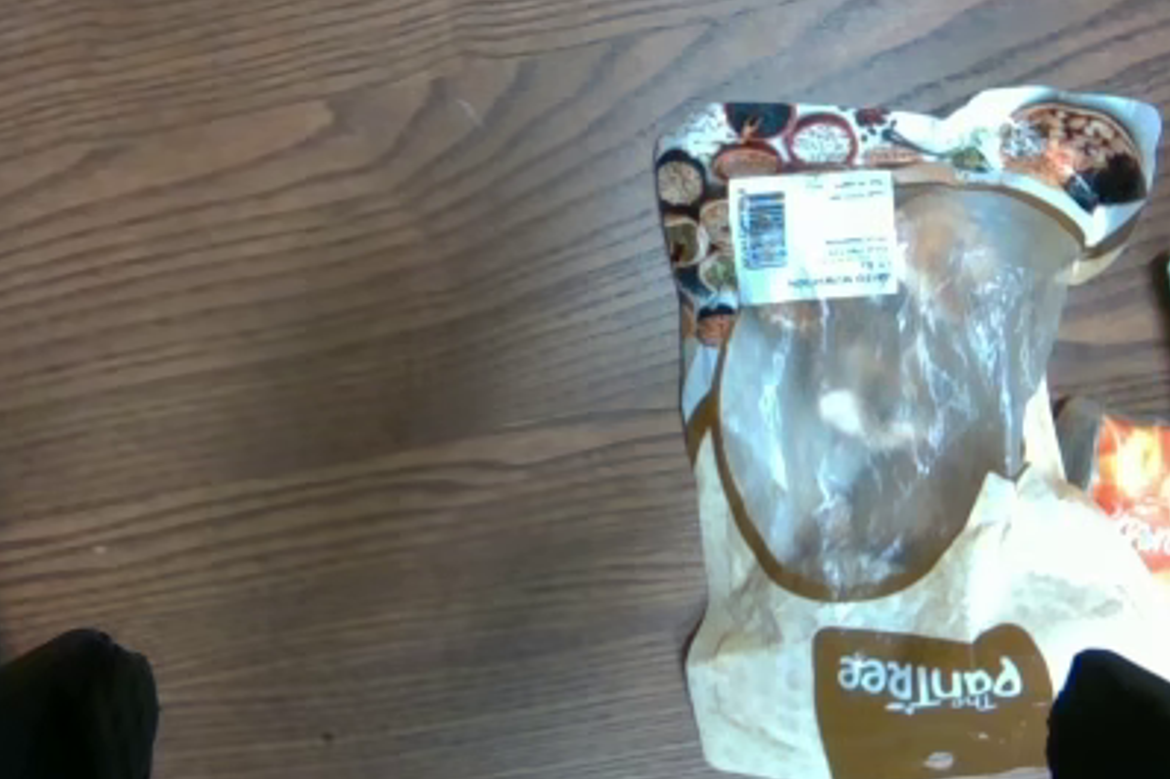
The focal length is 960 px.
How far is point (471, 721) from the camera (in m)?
0.336
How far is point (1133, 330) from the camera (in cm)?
31.8
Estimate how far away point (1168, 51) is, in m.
0.311
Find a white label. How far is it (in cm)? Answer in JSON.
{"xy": [812, 219], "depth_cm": 28.6}
